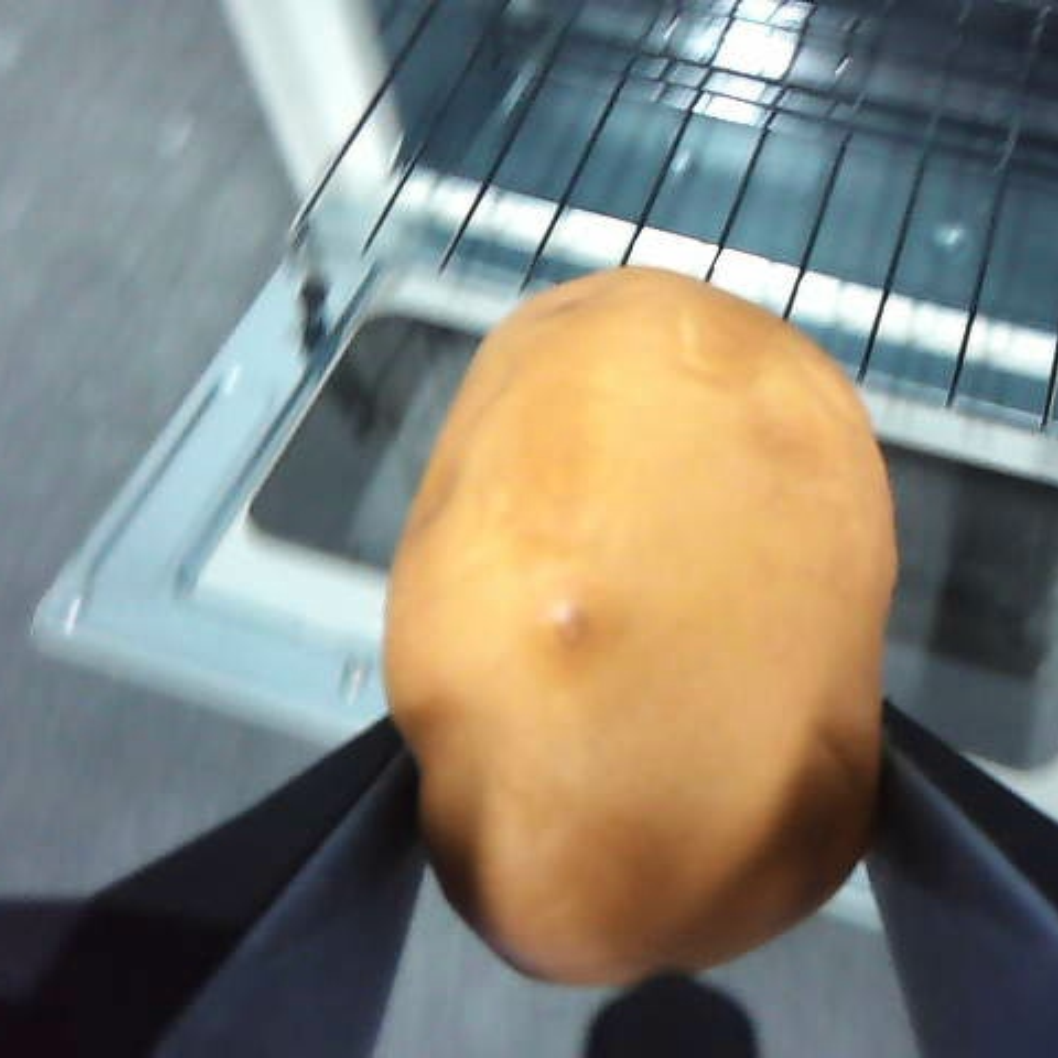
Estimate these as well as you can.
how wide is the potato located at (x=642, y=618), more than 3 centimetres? yes
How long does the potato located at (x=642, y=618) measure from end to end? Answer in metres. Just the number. 0.076
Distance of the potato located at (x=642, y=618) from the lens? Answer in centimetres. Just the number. 9.1
